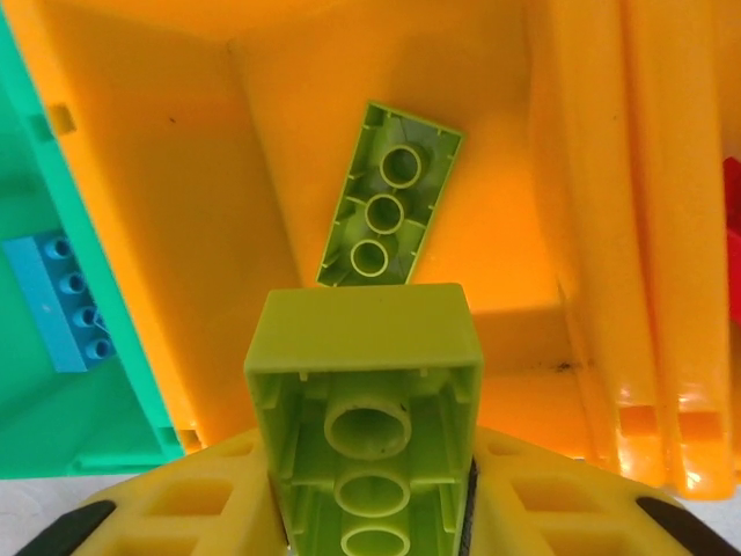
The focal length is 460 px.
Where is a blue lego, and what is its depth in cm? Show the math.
Pixel: (42, 260)
Edge pixels: (32, 236), (89, 368)
Apparent span = √((89 − 32)² + (368 − 236)²) = 144 px
Real span ≈ 6.2 cm
Distance from the camera = focal length × real span ÷ apparent span = 460 × 6.2 ÷ 144 = 19.8 cm
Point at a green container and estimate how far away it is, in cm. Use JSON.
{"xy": [96, 422], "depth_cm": 22.6}
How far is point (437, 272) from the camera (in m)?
0.172
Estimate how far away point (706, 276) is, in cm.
7.6
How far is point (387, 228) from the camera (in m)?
0.158
